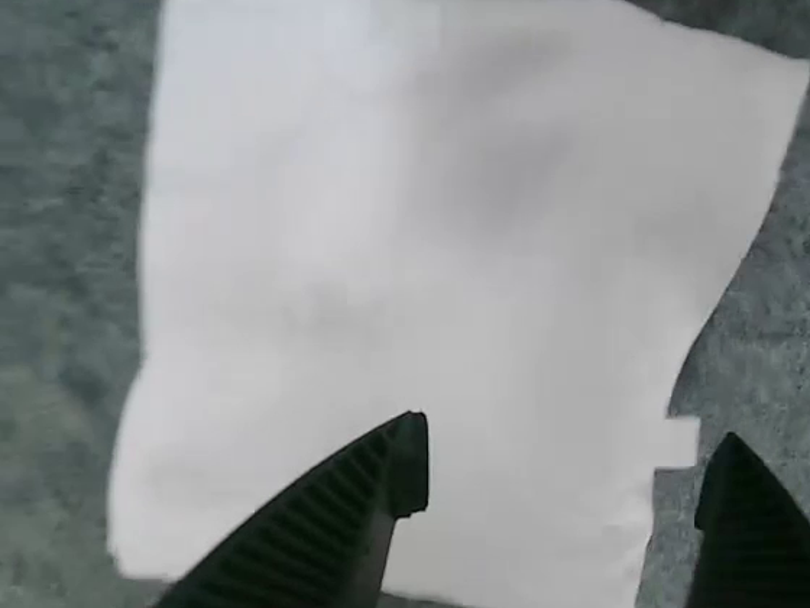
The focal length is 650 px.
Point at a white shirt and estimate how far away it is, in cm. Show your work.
Location: (434, 268)
Opposite edges: (139, 253), (695, 337)
Apparent size = √((695 - 139)² + (337 - 253)²) = 562 px
Physical size ≈ 15.3 cm
Depth = focal length × physical size / apparent size = 650 × 15.3 / 562 = 17.7 cm
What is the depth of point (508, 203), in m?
0.172
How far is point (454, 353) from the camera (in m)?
0.185
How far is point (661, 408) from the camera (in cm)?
19.1
